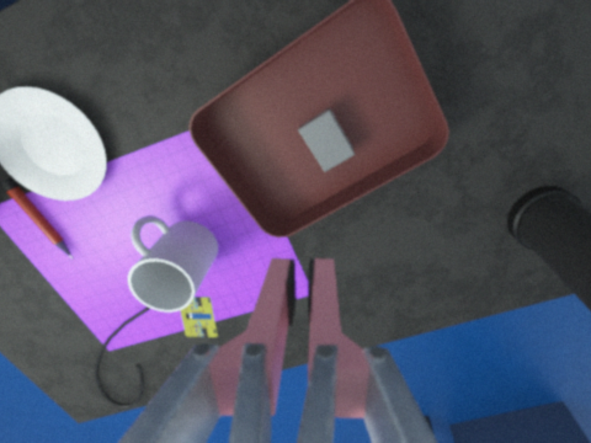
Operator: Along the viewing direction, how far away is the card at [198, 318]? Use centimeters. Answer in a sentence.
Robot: The card at [198, 318] sits 58.5cm from the camera.
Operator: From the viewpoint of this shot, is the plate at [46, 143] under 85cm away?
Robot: Yep
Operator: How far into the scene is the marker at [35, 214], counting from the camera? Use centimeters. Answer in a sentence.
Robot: Seen from the camera, the marker at [35, 214] lies at a depth of 50.9cm.
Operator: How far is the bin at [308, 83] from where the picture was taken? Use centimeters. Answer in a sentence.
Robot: From the lens, the bin at [308, 83] is about 40.2cm away.
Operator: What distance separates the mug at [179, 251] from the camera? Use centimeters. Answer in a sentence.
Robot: Along the camera's viewing axis, the mug at [179, 251] is 43.8cm out.
